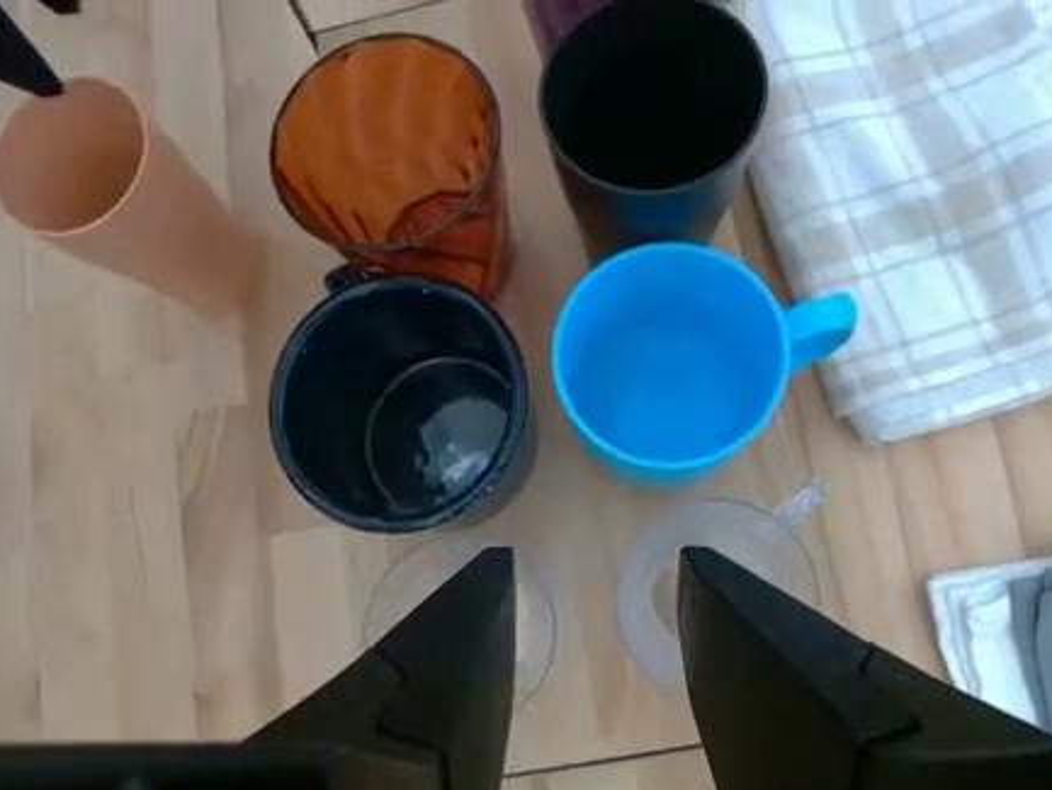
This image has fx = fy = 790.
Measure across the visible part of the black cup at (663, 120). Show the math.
Actual size ≈ 7.6 cm
Endpoints: (550, 141), (765, 102)
Size in pixels = sqrt((765 - 550)^2 + (141 - 102)^2) = 219 px
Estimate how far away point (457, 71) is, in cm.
30.2
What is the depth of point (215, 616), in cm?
43.2
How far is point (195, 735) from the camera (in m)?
0.422
